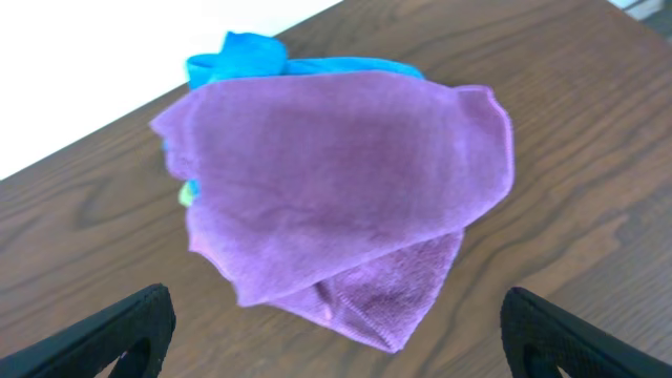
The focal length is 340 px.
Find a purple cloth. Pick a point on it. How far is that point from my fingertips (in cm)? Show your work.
Where the fingertips would meet: pixel (332, 312), depth ≈ 9.5 cm
Purple cloth: pixel (349, 164), depth ≈ 24.3 cm
Ahead = object depth - fingertip depth = 24.3 - 9.5 = 14.8 cm
Right of the fingertips ≈ 1.2 cm
Down from the fingertips ≈ -5.1 cm
Straight-line distance = √(ahead² + right² + down²) = √(14.8² + 1.2² + (-5.1)²) = 15.7 cm
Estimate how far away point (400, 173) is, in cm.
24.3
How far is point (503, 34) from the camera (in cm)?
33.2
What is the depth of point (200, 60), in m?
0.303
